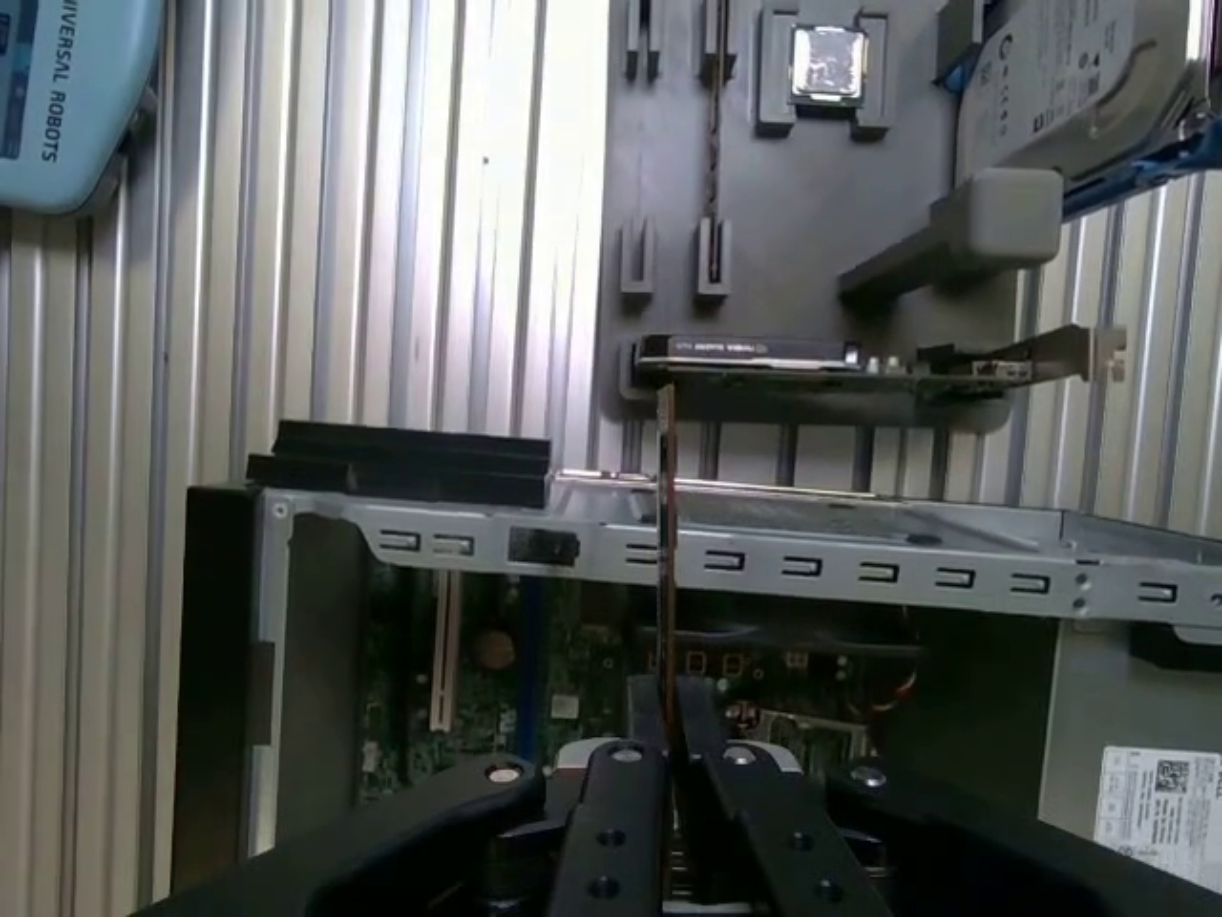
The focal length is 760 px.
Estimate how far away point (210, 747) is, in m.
0.216
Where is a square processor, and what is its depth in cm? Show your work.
Position in the image: (829, 52)
Edge pixels: (791, 65), (863, 65)
Size in the image = 863 - 791 = 72 px
Real size ~ 3.4 cm
Distance from the camera = focal length * real size / size in the image = 760 * 3.4 / 72 = 35.9 cm
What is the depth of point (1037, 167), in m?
0.298
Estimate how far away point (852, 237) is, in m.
0.369
